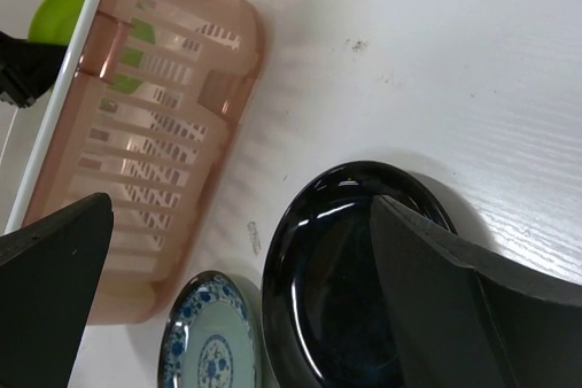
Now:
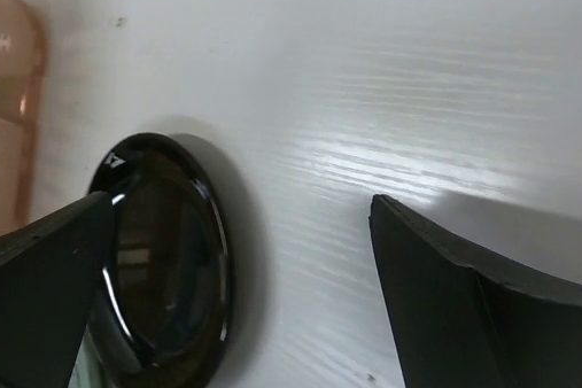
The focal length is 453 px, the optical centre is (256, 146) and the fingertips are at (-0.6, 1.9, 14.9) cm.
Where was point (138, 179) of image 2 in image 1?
[359, 203]
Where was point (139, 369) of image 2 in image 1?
out of view
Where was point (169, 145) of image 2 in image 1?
[405, 178]
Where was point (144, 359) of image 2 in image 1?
out of view
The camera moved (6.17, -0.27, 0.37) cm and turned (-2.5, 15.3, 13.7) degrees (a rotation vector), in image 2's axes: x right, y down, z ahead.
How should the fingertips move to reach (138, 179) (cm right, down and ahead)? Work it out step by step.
Match in image 1: (359, 203)
Lens distortion: small
With the camera's turn undone = (359, 203) rotated by (2.5, -15.3, -13.7) degrees = (245, 171)
Shift in x = 245 - 138 = 107 px
Pixels from centre = 245 - 256 = -11 px
Depth = (focal length · move right - pixels from centre · move ahead) / shift = (453 · 6.17 - (-11) · 0.37) / 107 = (2795.01 - (-4.07)) / 107 = 2799.08 / 107 = 26.2 cm
Right of the camera = (x - centre x) · depth / focal length = (138 - 256) · 26.2 / 453 = -6.8 cm
Down from the camera = (y - centre y) · depth / focal length = (179 - 146) · 26.2 / 453 = 1.9 cm
Offset = (right, down, depth) - fingertips = (-6.8, 1.9, 26.2) - (-0.6, 1.9, 14.9) = (-6.2, 0.0, 11.3) cm
Between the fingers? no
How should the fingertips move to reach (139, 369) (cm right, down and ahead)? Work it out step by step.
Match in image 1: out of view, so can't triangulate
Depth by eye ≈ 25.5 cm
Right of the camera ≈ -6.7 cm
Down from the camera ≈ 12.7 cm
Offset = (right, down, depth) - fingertips = (-6.7, 12.7, 25.5) - (-0.6, 1.9, 14.9) = (-6.1, 10.8, 10.6) cm
Between the fingers? no
